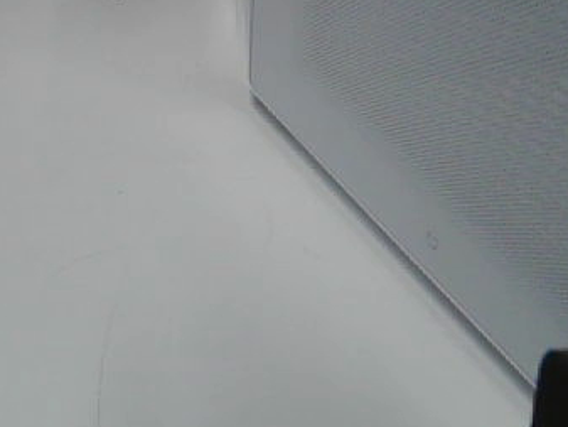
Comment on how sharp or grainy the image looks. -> The image is low-resolution and somewhat soft, with muted contrast.
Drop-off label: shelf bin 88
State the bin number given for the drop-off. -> Bin 88
From where the camera sits, does the point at (x=27, y=53) lie nearer than the point at (x=85, y=294)? (Y/N) -> N
Camera distance of the point at (x=486, y=247)? -> Approximately 0.399 m
Give me the depth of the white perforated panel at pixel (x=514, y=127). -> Approximately 0.352 m
Estimate how far from the lens the point at (x=78, y=161) is. -> Approximately 0.509 m
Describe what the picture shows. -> A pale, straight-edged object with a finely textured face sits on a plain whitish surface, with a small dark shape at the lower right edge.
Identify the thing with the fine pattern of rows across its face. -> It is a pale grey or white panel with a smooth border around a finely textured area.
